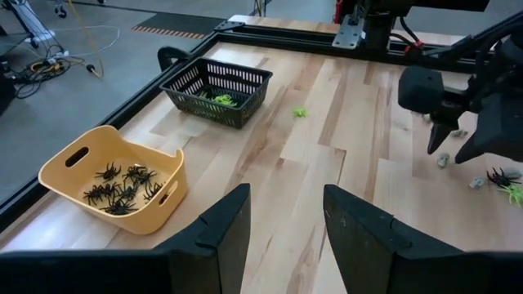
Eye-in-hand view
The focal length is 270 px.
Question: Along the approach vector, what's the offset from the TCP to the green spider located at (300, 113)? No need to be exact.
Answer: 34 cm

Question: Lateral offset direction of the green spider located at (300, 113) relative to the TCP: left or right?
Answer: right

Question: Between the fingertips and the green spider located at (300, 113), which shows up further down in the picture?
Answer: the fingertips

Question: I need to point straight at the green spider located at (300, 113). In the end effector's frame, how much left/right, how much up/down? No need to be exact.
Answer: right by 5 cm, then down by 4 cm

